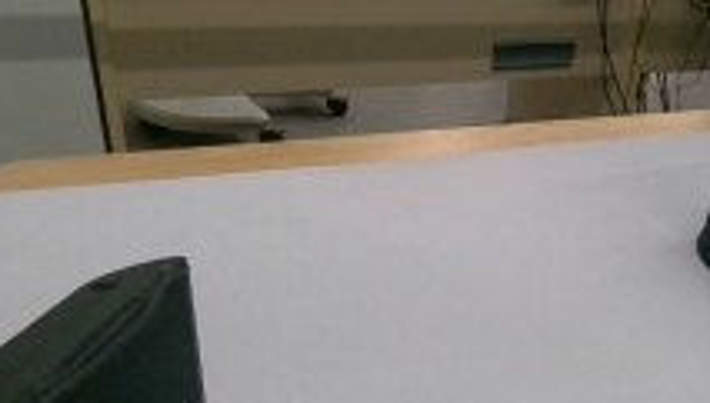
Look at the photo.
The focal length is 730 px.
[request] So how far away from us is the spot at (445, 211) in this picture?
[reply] roughly 0.40 m
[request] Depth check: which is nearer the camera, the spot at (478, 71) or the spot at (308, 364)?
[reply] the spot at (308, 364)
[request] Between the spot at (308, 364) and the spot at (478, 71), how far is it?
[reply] roughly 1.41 m
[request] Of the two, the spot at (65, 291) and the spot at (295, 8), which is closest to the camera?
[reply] the spot at (65, 291)
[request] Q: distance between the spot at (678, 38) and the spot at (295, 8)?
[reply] roughly 0.90 m
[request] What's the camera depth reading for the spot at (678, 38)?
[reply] roughly 1.64 m
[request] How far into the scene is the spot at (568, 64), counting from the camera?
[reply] roughly 1.63 m
